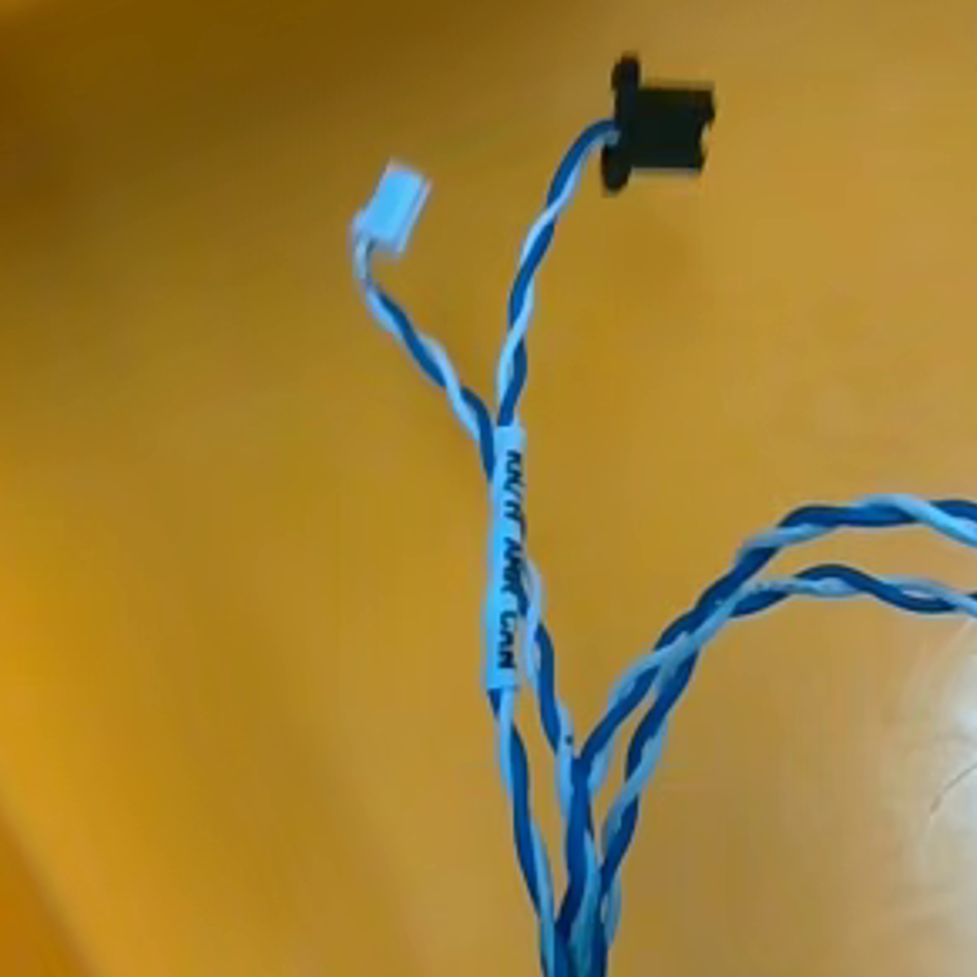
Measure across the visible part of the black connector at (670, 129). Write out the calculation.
Real size: about 1.0 cm
Edge pixels: (616, 123), (703, 134)
Size in pixels = sqrt((703 - 616)^2 + (134 - 123)^2) = 88 px
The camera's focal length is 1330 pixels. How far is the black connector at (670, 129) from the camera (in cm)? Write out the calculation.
Depth = focal length * real size / size in pixels = 1330 * 1.0 / 88 = 15.1 cm
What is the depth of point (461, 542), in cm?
17.2
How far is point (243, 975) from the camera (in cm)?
19.1
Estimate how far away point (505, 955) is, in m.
0.188
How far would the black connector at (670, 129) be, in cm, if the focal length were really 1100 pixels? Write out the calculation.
Depth = focal length * real size / size in pixels = 1100 * 1.0 / 88 = 12.5 cm
